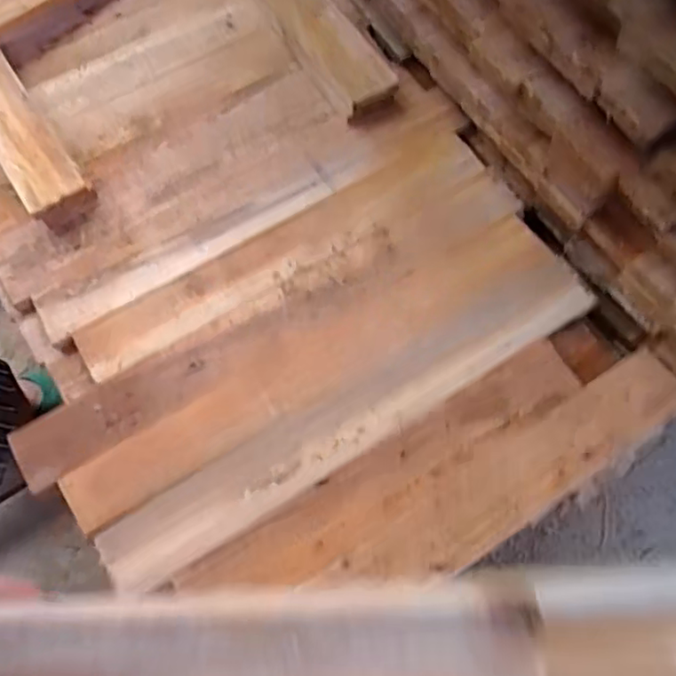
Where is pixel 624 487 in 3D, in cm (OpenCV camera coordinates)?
(50.7, 26.5, 105.6)

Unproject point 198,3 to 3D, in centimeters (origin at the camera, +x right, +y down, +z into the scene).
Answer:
(-16.6, -39.7, 70.7)

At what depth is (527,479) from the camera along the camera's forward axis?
509 millimetres

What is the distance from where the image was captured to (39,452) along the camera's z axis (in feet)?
1.73

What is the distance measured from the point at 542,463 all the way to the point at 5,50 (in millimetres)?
701

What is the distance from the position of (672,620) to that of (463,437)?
0.699 feet

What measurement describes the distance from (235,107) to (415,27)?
0.710 feet

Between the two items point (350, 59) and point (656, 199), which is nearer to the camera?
point (656, 199)

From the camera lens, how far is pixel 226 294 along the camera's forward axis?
588mm

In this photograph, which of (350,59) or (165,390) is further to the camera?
(350,59)

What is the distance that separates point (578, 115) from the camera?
1.652ft

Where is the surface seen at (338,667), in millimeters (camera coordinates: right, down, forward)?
(0, 164, 296)

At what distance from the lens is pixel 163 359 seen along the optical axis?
1.815ft

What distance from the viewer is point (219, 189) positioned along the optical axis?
636 millimetres

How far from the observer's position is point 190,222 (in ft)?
2.04

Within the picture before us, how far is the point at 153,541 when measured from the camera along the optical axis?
49.1 centimetres

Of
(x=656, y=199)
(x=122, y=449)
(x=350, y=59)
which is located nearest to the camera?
(x=656, y=199)

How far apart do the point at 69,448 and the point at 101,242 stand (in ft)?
0.69

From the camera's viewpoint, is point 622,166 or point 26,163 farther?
point 26,163

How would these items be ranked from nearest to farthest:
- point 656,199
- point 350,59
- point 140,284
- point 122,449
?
point 656,199, point 122,449, point 140,284, point 350,59

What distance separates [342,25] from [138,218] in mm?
324

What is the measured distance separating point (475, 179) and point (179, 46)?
376mm

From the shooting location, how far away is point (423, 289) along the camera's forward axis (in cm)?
58.5
